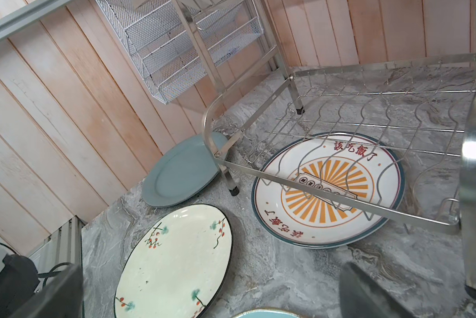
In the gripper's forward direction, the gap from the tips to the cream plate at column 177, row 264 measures 8.5 inches.
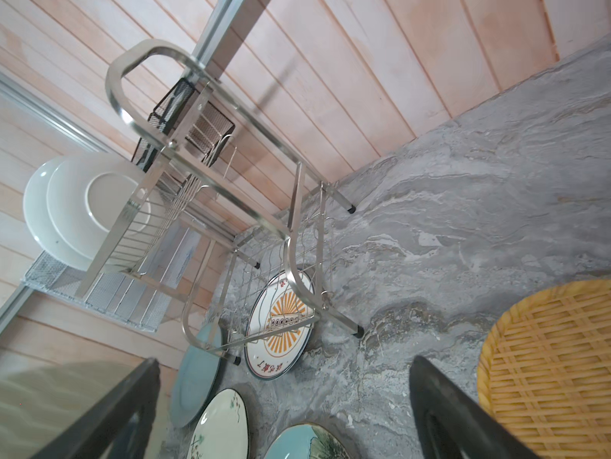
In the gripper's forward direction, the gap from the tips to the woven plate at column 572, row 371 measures 3.0 inches.
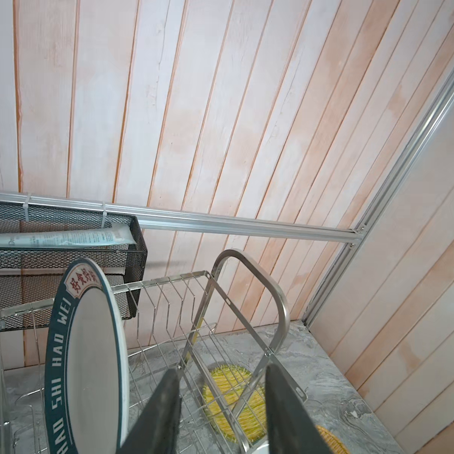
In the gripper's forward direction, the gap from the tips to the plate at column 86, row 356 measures 4.0 inches.
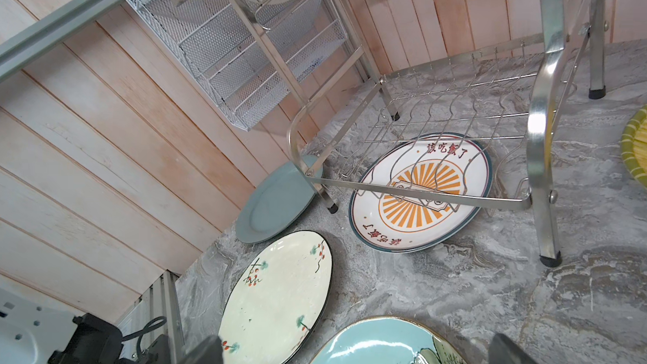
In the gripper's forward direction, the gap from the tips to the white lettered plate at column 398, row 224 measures 10.2 inches.
